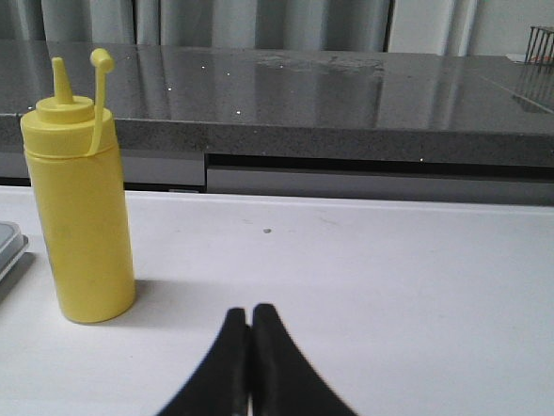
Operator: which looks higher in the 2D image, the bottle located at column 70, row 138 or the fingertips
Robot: The bottle located at column 70, row 138 is higher in the 2D image.
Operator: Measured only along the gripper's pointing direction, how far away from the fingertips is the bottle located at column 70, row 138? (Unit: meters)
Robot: The fingertips would come level with the bottle located at column 70, row 138 after a forward move of 0.202 meters.
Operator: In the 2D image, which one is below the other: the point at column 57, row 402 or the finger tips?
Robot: In the 2D image, the point at column 57, row 402 is below the finger tips.
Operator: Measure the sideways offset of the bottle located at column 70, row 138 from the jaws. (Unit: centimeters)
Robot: The horizontal offset in the image from the tool tip to the bottle located at column 70, row 138 is 12.2 centimeters left.
